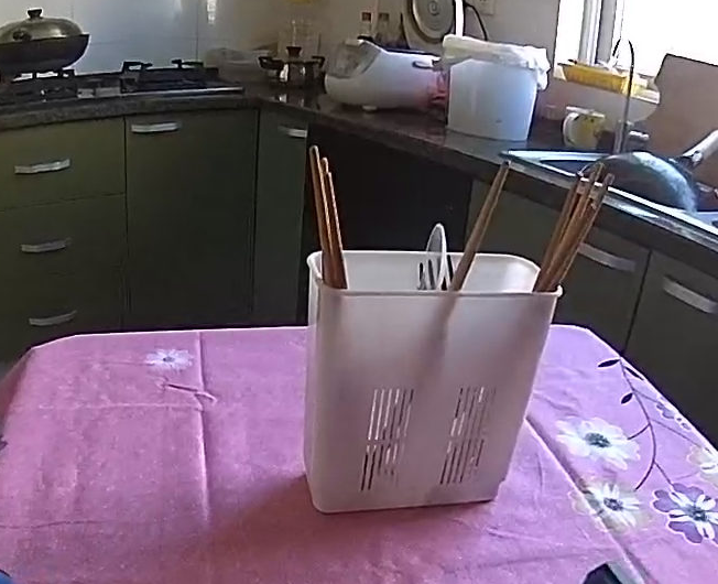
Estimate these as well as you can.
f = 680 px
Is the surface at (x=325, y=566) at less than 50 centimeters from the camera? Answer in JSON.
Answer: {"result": true}
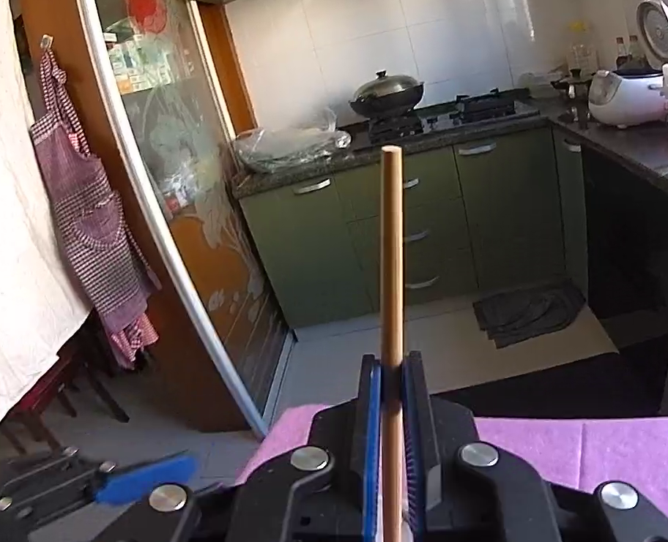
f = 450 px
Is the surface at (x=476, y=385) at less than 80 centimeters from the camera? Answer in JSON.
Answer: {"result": false}
